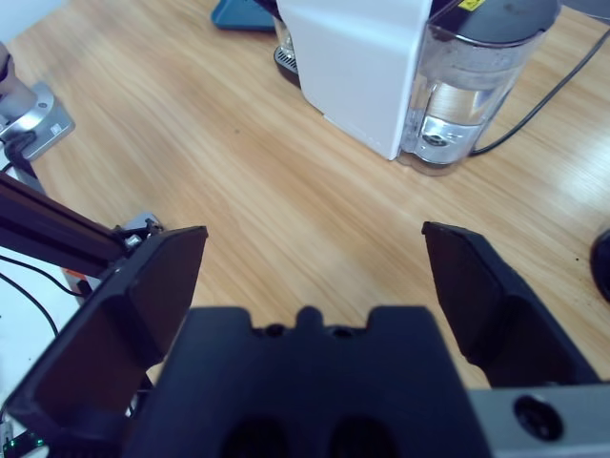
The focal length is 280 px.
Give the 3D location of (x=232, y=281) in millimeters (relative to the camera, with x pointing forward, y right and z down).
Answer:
(334, -95, 45)

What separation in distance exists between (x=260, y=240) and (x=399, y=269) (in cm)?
16.8

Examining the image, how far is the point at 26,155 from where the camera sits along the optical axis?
17.94 inches

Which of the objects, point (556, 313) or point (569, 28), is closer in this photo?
point (556, 313)

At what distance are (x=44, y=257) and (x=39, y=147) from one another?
1.145 ft

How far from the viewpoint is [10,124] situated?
0.454 m

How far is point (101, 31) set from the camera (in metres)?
0.583

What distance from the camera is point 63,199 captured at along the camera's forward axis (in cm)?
41.9

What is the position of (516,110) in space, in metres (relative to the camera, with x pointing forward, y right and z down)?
(0.368, 0.268, -0.174)

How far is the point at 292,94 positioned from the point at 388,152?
0.620 feet

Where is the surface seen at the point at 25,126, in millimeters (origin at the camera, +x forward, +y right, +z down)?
(462, -488, -197)

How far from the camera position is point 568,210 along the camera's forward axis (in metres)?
0.311

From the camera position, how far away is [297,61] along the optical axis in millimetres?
365

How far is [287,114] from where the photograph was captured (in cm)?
42.0

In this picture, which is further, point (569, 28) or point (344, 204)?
point (569, 28)

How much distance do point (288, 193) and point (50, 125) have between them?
0.452 meters

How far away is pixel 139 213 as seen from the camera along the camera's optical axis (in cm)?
39.0

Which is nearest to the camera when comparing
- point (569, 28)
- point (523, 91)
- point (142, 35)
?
point (523, 91)

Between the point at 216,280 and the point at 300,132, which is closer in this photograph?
the point at 216,280

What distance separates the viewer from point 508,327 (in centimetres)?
7.4

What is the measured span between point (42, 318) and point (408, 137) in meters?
0.502

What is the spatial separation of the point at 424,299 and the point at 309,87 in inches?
12.26

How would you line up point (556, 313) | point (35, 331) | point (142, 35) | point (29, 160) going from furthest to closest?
point (142, 35) → point (29, 160) → point (35, 331) → point (556, 313)
